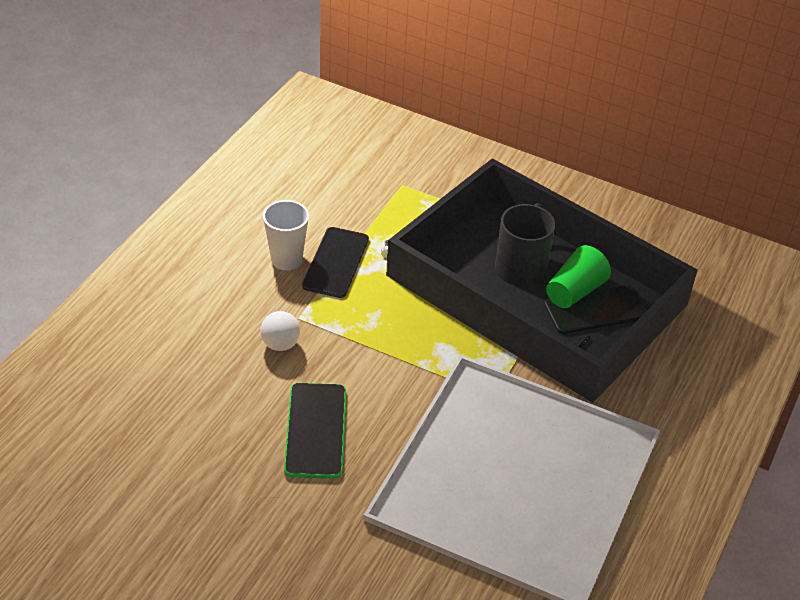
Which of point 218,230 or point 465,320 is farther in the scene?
point 218,230

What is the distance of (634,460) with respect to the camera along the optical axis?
1781 millimetres

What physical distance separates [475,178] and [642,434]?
50.3 cm

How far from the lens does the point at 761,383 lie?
1.90m

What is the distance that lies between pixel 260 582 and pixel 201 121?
6.096 ft

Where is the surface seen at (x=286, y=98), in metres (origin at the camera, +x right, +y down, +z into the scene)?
(-0.200, -0.354, 2.316)

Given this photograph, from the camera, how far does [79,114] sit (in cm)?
327.2

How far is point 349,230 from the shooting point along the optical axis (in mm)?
2069

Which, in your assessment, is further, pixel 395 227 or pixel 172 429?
pixel 395 227

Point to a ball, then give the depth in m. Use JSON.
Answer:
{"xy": [280, 331], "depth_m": 1.857}

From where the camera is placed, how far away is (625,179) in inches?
90.56

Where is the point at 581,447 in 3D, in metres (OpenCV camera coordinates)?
(0.247, 0.201, 1.792)

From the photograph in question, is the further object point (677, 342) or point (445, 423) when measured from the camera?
point (677, 342)

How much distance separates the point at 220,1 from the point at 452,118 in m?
1.47

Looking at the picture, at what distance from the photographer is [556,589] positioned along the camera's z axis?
1.63m

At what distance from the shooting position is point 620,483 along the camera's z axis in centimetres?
175.3

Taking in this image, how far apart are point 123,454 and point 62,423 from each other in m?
0.10

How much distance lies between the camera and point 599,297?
78.18 inches
